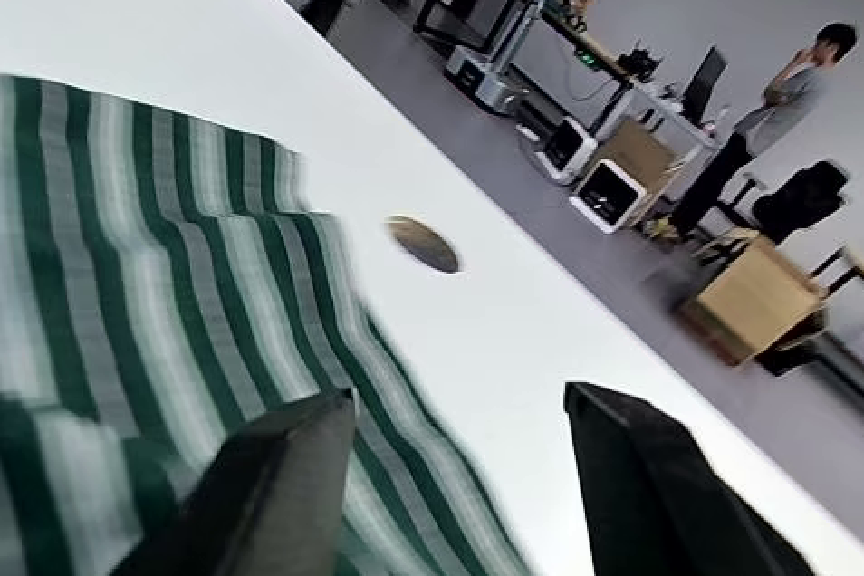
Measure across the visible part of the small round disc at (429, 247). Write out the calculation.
Real size ≈ 5.9 cm
Edge pixels: (390, 218), (461, 271)
Size in the image = √((461 - 390)² + (271 - 218)²) = 89 px
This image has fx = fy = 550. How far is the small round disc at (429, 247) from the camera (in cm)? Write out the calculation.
Depth = focal length · real size / size in the image = 550 · 5.9 / 89 = 36.5 cm
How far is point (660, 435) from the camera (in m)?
0.075
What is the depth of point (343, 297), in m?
0.259
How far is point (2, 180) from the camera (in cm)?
19.5
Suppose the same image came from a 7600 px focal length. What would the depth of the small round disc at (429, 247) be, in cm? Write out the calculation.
Depth = focal length · real size / size in the image = 7600 · 5.9 / 89 = 503.8 cm
